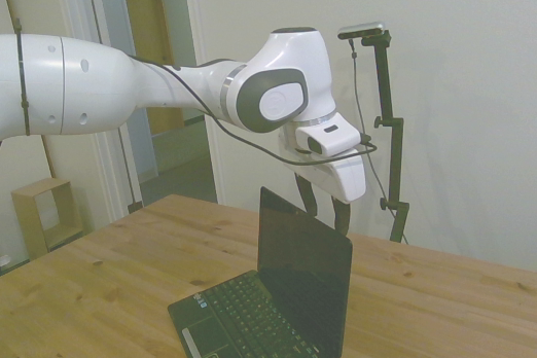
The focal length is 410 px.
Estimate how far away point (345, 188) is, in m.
0.58
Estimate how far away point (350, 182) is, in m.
0.58
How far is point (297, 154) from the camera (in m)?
0.69
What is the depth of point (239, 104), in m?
0.53
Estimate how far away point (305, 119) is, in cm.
59.8
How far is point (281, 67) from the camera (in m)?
0.55
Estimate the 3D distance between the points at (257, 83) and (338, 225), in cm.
28.5
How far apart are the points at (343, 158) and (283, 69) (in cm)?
15.3
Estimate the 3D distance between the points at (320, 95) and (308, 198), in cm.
22.5
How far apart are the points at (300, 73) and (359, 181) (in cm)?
17.8
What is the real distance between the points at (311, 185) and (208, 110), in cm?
24.2
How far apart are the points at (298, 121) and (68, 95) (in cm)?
32.7
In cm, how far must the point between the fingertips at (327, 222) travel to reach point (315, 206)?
4.2
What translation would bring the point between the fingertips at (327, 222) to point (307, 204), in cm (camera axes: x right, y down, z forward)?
-3.2, -3.0, 2.3
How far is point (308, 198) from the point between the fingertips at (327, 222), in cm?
5.5
